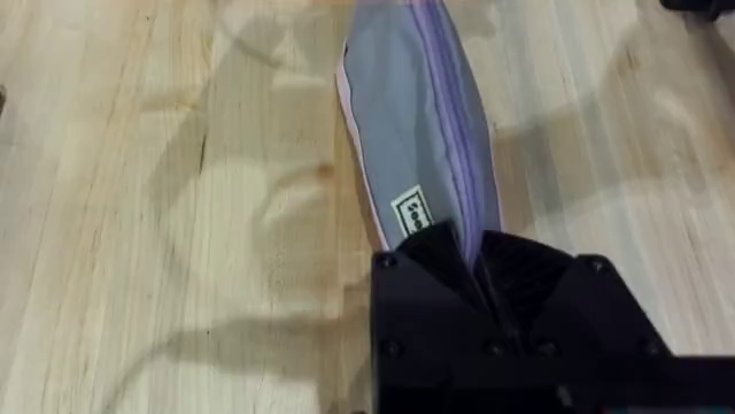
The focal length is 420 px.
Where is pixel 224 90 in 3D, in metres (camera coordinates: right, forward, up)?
(-0.103, 0.308, 0.089)

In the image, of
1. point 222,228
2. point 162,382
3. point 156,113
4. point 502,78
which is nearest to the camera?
point 162,382

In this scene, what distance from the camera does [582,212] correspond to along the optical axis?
0.295 meters

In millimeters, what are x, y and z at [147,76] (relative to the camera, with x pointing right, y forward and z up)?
(-159, 307, 99)

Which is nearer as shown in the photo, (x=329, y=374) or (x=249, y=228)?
(x=329, y=374)

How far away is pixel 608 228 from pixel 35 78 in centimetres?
42.0

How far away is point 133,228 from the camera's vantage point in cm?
26.8

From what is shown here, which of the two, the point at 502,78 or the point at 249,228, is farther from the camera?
the point at 502,78

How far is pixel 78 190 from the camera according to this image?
0.898ft

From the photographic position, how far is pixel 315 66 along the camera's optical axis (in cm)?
32.1

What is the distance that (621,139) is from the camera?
1.046 ft

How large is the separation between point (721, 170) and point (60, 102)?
1.597 ft

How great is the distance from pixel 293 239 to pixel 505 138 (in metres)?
0.172

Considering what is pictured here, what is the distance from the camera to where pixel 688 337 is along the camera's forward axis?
27.0 cm

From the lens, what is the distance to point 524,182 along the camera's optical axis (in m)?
0.300

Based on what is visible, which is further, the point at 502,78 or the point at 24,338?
the point at 502,78

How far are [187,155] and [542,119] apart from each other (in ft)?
0.858

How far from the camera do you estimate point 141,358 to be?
0.242 metres

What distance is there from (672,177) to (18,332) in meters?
0.444

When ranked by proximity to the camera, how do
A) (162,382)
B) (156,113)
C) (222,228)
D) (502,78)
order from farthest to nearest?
(502,78), (156,113), (222,228), (162,382)

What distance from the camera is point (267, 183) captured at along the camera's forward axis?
0.936 ft

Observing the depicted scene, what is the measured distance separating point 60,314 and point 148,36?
0.208m

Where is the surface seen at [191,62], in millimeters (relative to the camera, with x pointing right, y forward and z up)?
(-130, 314, 112)
